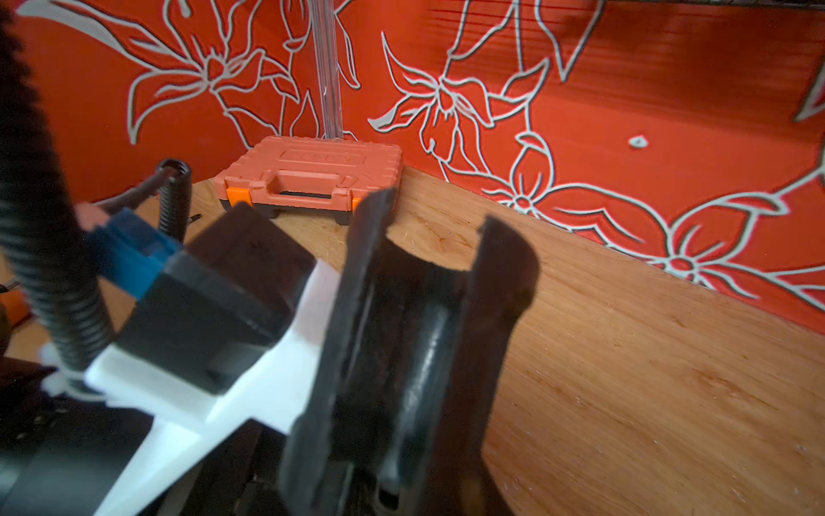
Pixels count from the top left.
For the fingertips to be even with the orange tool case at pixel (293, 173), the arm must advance 39.0 centimeters.
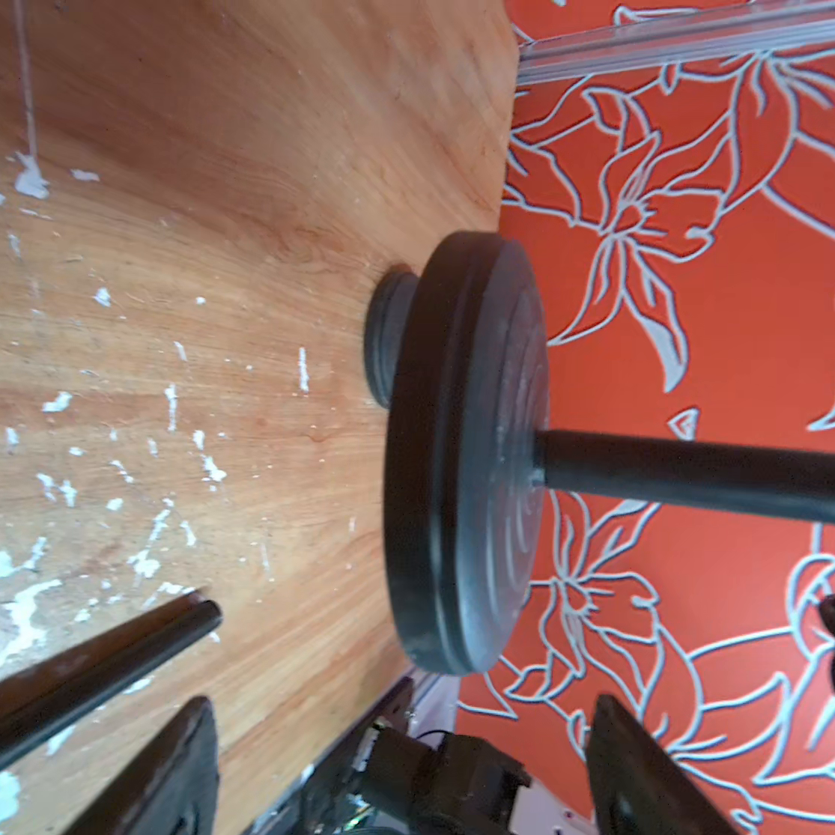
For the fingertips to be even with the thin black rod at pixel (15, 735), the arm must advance 5.8 centimeters.
